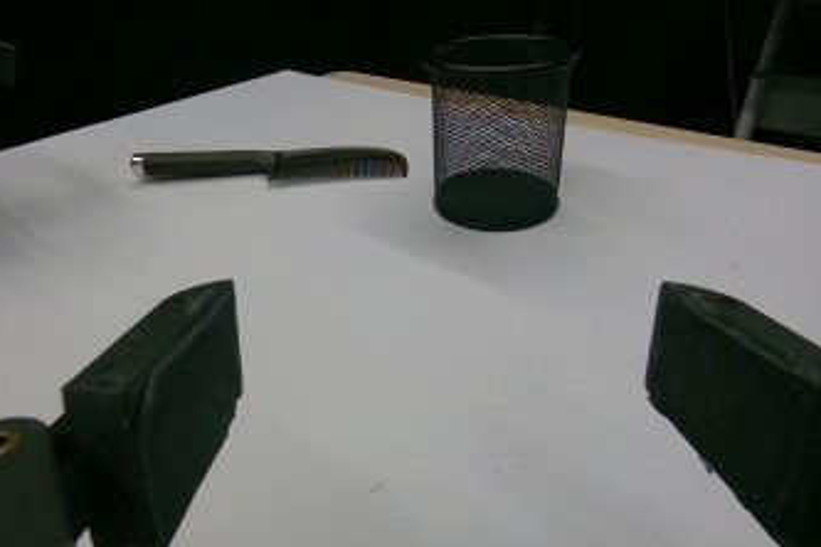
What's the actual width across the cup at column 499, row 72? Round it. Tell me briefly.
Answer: Probably around 0.07 m.
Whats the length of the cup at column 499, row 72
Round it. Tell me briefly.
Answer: around 0.13 m
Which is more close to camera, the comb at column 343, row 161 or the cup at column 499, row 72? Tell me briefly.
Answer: Closer: the cup
